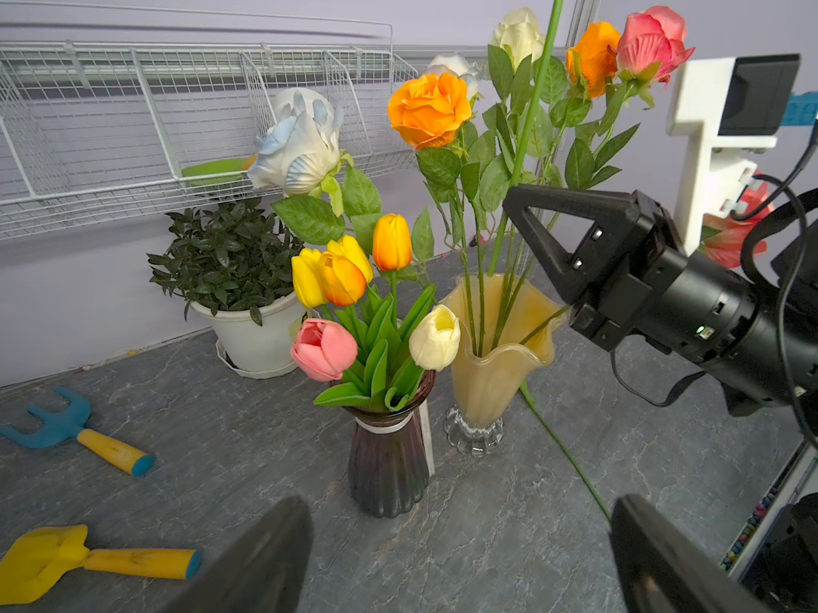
**Question:** Is the fingertip distance to the pale tulip at (435, 337) shorter than 6 centimeters? Reply YES or NO.
**Answer:** NO.

**Question:** Is the fingertip distance to the yellow vase shorter than 20 centimeters? Reply YES or NO.
**Answer:** NO.

